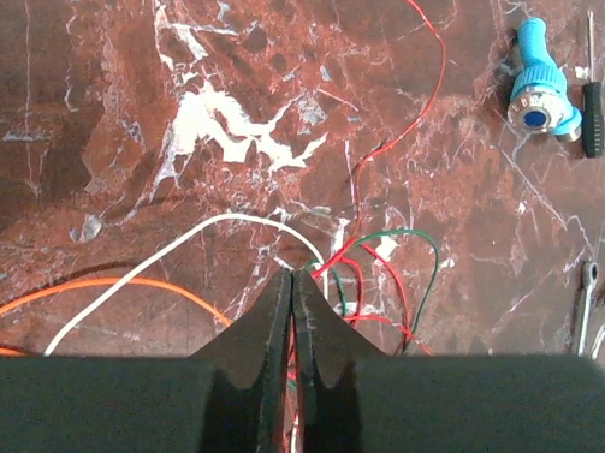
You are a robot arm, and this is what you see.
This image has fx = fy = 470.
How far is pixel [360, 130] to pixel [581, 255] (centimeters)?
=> The Euclidean distance from pixel [360, 130] to pixel [581, 255] measures 32.6 cm.
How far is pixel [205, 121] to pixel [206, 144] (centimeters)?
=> The Euclidean distance from pixel [205, 121] to pixel [206, 144] measures 1.0 cm.
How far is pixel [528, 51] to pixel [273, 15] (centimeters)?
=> The Euclidean distance from pixel [528, 51] to pixel [273, 15] measures 23.3 cm.
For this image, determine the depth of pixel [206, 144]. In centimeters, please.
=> The z-distance from the camera to pixel [206, 144] is 20.1 cm.
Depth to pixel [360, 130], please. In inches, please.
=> The depth of pixel [360, 130] is 10.3 in.
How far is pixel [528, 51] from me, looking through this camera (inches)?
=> Seen from the camera, pixel [528, 51] lies at a depth of 14.1 in.
